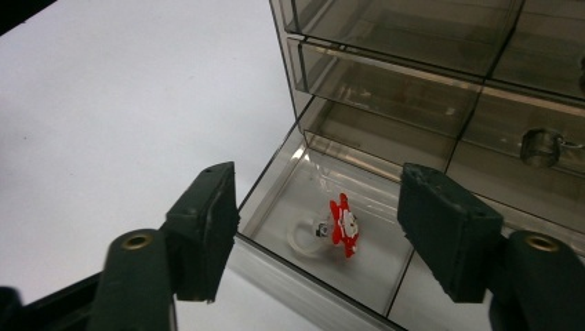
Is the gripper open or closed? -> The gripper is open.
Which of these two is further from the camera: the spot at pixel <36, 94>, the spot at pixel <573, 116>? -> The spot at pixel <36, 94>.
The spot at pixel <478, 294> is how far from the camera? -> 0.070 meters.
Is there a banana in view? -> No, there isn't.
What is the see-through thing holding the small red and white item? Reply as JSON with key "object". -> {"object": "drawer"}
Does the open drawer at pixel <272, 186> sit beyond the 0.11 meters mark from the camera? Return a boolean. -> True
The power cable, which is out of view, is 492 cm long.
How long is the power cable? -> The power cable is 492 cm long.
